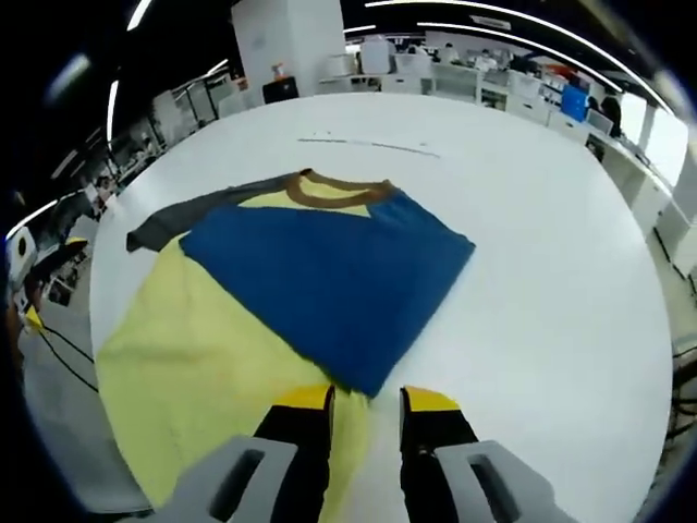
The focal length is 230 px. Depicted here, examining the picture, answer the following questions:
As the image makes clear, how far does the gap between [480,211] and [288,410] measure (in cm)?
24.8

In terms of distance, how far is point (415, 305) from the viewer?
0.524 feet

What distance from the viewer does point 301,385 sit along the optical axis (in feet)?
0.437

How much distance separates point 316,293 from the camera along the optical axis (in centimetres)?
17.1

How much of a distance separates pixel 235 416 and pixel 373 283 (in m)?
0.141

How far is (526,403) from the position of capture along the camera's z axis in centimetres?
11.0

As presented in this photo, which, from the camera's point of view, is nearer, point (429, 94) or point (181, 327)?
point (181, 327)

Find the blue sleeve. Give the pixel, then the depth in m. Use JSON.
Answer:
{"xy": [327, 272], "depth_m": 0.182}

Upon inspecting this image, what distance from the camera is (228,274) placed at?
197 millimetres

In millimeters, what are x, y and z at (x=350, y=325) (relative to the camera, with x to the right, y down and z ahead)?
(-8, 30, 153)

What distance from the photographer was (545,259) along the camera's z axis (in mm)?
175

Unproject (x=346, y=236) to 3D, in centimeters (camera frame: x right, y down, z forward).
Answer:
(-1.3, -3.9, 20.4)

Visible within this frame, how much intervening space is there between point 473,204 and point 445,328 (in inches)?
6.19

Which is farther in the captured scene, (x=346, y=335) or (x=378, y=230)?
(x=378, y=230)

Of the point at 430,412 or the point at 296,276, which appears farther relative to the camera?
the point at 296,276

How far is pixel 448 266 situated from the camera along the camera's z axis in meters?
0.179

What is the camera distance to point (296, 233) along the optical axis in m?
0.214

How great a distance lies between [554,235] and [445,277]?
162mm
